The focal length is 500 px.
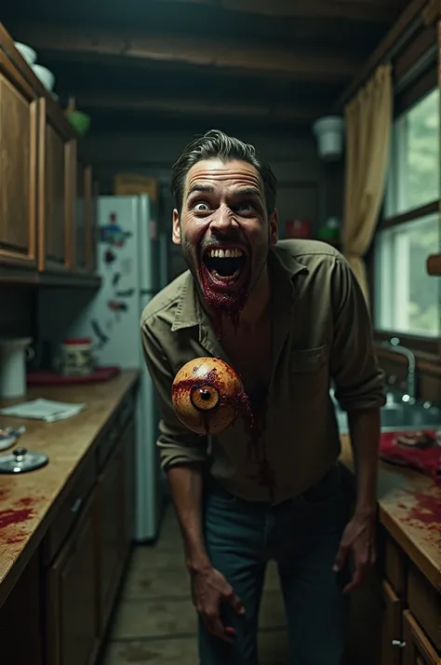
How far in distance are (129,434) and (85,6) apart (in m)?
1.51

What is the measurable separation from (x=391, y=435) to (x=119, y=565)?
1125 mm

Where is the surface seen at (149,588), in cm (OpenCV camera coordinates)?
(-25, 90, 177)

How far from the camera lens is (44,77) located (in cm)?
140

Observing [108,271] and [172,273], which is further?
[108,271]

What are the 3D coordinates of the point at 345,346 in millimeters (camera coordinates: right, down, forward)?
(194, 22, 773)

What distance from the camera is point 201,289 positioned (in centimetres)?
38

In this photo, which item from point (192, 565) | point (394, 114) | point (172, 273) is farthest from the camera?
point (394, 114)

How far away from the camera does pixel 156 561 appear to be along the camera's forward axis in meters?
1.94

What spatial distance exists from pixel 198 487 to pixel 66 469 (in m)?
0.33

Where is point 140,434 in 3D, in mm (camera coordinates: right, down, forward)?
(-359, 455, 2230)

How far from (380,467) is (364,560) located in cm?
24

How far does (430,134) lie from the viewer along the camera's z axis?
5.35 feet

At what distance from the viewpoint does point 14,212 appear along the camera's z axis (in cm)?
135

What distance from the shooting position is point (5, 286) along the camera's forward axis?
209 centimetres

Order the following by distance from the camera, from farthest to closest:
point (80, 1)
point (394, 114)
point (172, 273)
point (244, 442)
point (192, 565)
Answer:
point (394, 114) > point (80, 1) > point (192, 565) > point (244, 442) > point (172, 273)

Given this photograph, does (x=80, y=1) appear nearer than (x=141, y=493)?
Yes

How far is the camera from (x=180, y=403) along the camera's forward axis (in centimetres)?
35

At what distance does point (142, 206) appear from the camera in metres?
1.77

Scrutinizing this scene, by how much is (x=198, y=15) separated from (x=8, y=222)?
927 millimetres

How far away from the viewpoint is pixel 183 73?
77 cm

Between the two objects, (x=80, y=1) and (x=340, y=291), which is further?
(x=80, y=1)

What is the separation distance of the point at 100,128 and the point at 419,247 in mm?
1369
